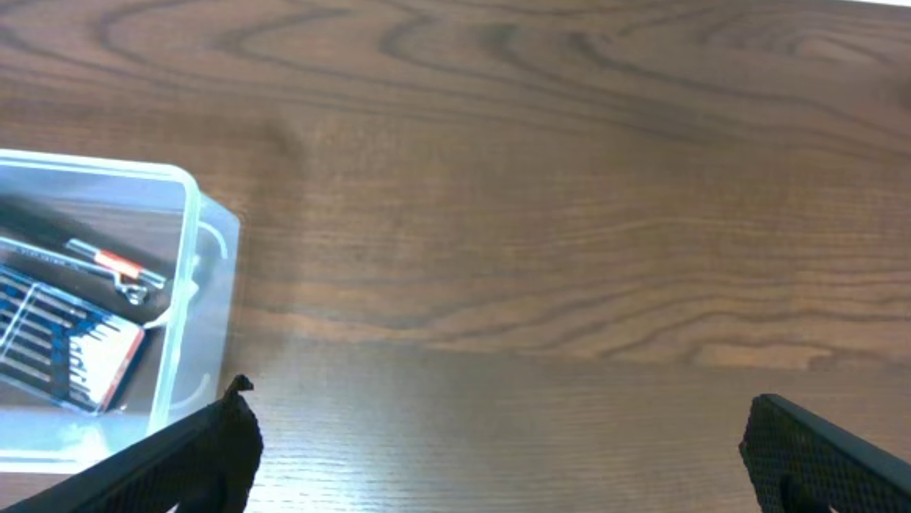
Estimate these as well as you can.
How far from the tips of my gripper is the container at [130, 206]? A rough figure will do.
Something like 17 in.
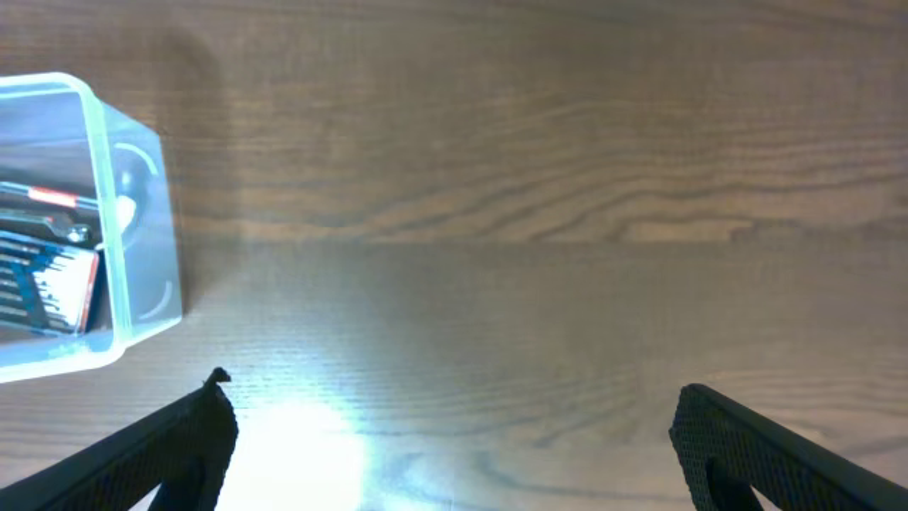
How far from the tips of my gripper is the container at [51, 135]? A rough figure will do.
Something like 18 in.
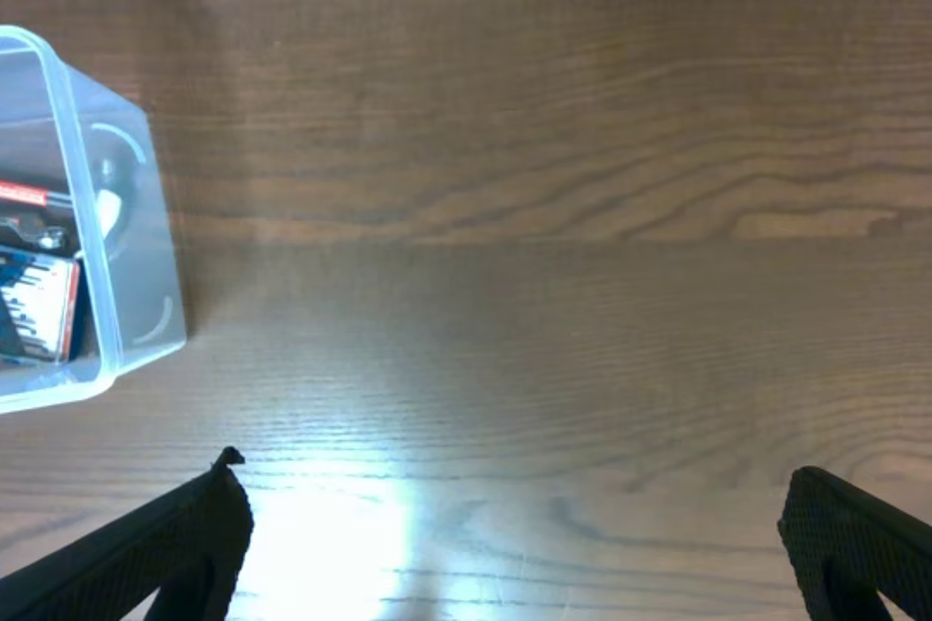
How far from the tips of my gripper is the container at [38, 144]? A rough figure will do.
Something like 17 in.
